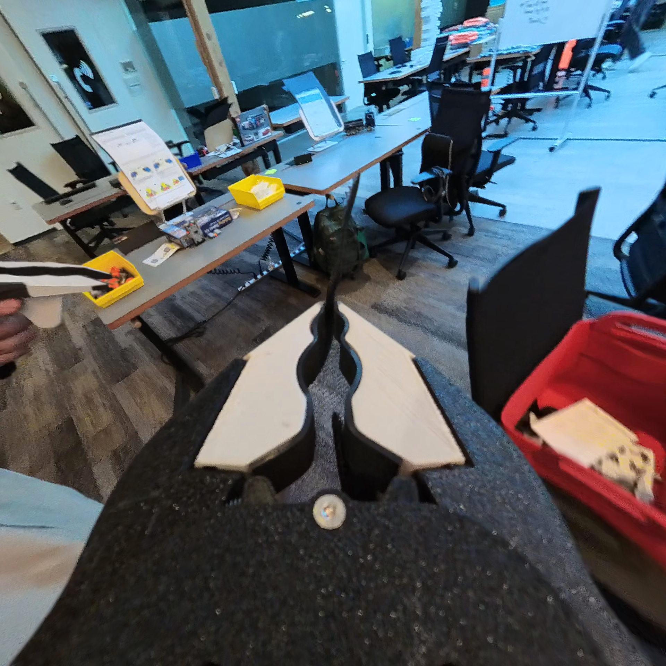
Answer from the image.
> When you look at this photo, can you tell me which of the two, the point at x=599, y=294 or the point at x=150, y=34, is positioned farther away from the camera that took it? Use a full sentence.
Between the point at x=150, y=34 and the point at x=599, y=294, the one that lies farther from the camera is the point at x=150, y=34.
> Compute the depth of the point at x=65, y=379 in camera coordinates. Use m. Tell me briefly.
The point at x=65, y=379 appears at a camera distance of 2.1m.
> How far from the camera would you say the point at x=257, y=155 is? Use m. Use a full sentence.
The estimated depth of the point at x=257, y=155 from the camera is 3.2m.
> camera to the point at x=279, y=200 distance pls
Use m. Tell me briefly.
Measured from the camera, the point at x=279, y=200 is 1.8m away.
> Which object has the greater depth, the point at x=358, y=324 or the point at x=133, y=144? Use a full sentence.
Of the two, the point at x=358, y=324 and the point at x=133, y=144, the farther is the point at x=133, y=144.
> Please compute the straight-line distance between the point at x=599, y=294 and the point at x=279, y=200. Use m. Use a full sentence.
The estimated distance from the point at x=279, y=200 to the point at x=599, y=294 is 1.9m.
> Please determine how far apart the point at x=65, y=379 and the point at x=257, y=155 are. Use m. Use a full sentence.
In the real scene, the point at x=65, y=379 and the point at x=257, y=155 are separated by 2.9m, point to point.
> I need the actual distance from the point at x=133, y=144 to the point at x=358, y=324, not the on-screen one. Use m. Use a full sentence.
The distance from the point at x=133, y=144 to the point at x=358, y=324 is 2.1m.
